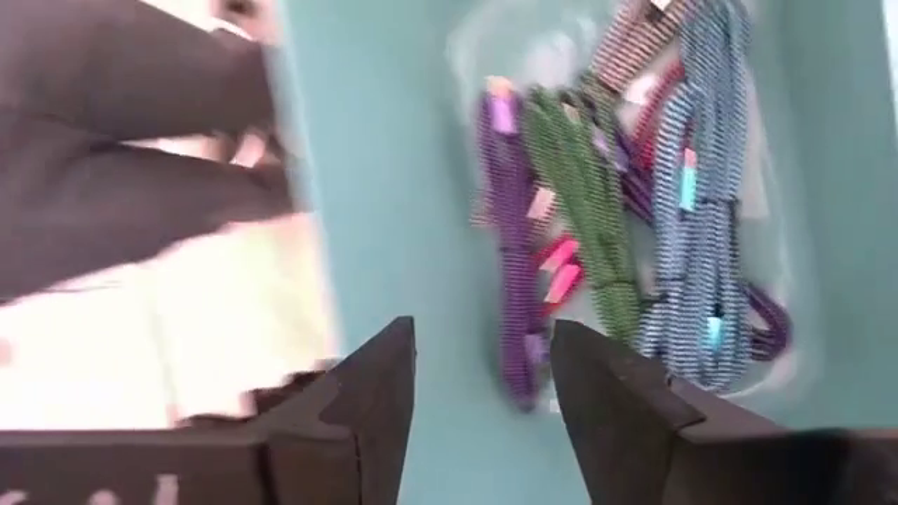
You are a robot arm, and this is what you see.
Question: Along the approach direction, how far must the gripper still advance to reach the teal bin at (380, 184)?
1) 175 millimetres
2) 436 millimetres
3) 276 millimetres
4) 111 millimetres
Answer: 4

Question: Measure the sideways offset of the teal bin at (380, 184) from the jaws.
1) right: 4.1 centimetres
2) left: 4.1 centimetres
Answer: 2

